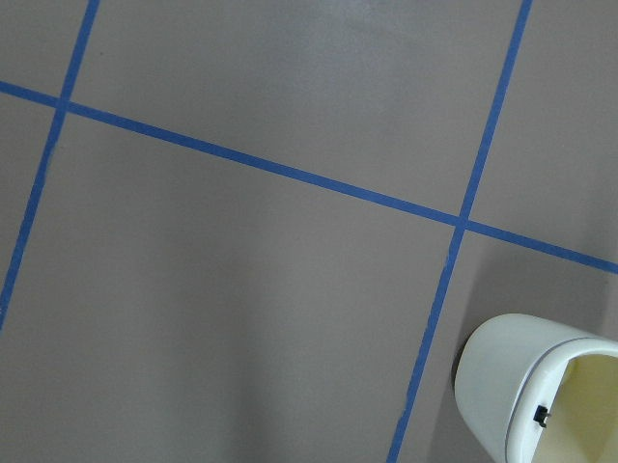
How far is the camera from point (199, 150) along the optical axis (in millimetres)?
429

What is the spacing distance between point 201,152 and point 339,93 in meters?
0.146

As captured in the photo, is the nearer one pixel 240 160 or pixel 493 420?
pixel 493 420

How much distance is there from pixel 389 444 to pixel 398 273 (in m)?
0.172

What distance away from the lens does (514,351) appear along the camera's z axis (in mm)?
359

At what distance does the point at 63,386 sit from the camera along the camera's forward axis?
0.426 m

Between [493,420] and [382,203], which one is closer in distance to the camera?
[493,420]

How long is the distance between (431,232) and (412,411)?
18.0cm

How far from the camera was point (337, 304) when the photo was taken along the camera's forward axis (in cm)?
44.1

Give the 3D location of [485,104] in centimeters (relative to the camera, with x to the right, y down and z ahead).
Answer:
(17.5, -12.5, 44.5)

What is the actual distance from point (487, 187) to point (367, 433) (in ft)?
0.898

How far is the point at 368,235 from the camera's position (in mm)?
441

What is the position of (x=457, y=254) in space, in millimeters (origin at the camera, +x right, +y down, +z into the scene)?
(147, 24, 447)

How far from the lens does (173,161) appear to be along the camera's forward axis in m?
0.428

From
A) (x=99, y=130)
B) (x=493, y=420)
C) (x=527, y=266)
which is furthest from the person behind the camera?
(x=527, y=266)

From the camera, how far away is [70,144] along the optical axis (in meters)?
0.422

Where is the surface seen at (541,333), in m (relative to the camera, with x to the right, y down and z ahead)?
(0.184, 0.082, 0.356)

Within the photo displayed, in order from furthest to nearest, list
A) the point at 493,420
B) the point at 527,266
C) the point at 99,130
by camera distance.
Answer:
the point at 527,266
the point at 99,130
the point at 493,420

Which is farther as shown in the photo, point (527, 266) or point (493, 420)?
point (527, 266)

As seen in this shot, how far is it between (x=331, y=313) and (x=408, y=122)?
203 mm

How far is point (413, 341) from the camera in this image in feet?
1.464

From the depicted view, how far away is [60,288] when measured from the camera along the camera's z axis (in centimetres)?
42.4

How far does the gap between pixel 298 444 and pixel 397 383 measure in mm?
115
